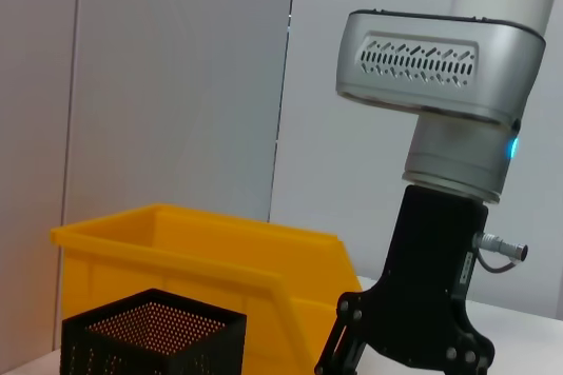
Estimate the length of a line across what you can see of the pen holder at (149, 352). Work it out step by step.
Physical size ≈ 9.7 cm
Opposite edges: (61, 349), (244, 349)
Apparent size = 244 - 61 = 183 px
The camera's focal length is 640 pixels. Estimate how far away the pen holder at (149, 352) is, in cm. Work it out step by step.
Depth = focal length · physical size / apparent size = 640 · 9.7 / 183 = 33.9 cm
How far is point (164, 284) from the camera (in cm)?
45.6
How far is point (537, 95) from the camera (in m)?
0.811
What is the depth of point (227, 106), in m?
0.762
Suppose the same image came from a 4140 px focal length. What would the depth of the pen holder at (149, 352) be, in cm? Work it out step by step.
Depth = focal length · physical size / apparent size = 4140 · 9.7 / 183 = 219.4 cm
